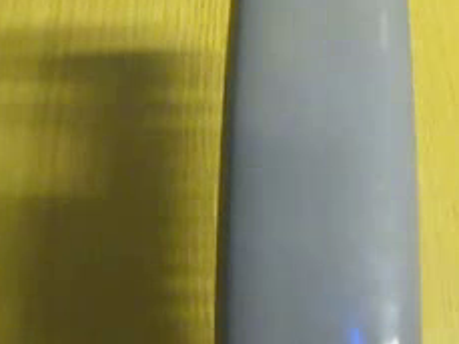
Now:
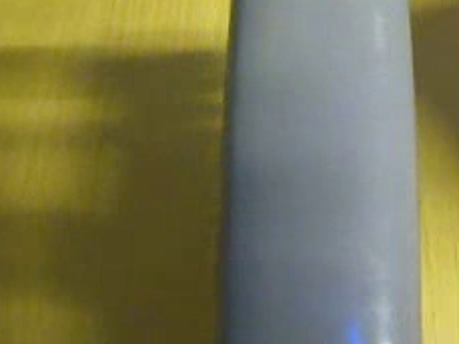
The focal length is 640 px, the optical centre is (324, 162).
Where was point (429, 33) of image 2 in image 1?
hidden
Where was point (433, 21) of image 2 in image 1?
hidden
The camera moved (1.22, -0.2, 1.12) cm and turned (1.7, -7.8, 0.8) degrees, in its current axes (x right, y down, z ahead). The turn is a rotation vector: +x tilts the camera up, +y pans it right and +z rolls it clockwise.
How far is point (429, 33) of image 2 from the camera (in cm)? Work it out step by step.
Same point in image 1: hidden, so can't triangulate
Depth by eye: about 24.8 cm
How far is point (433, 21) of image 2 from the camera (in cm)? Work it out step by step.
Same point in image 1: hidden, so can't triangulate
Depth by eye: about 25.2 cm
